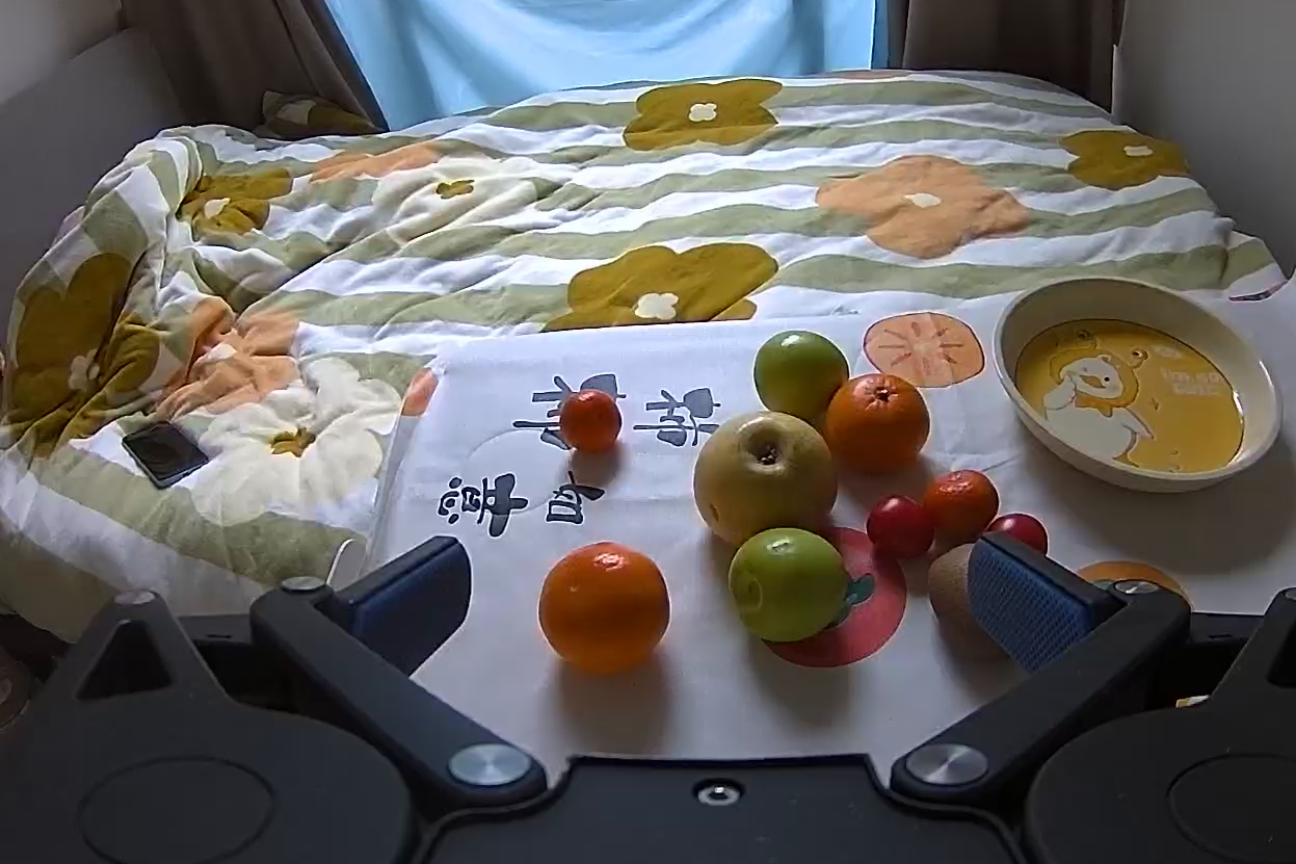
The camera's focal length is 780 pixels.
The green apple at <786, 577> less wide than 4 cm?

No

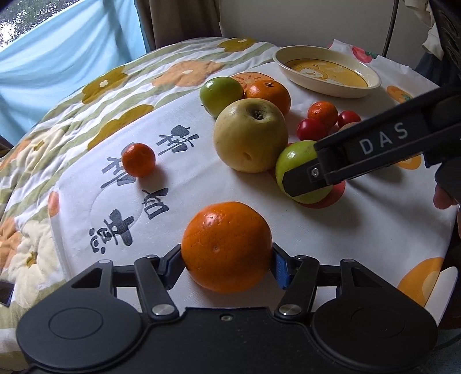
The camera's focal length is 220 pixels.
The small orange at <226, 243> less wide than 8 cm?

Yes

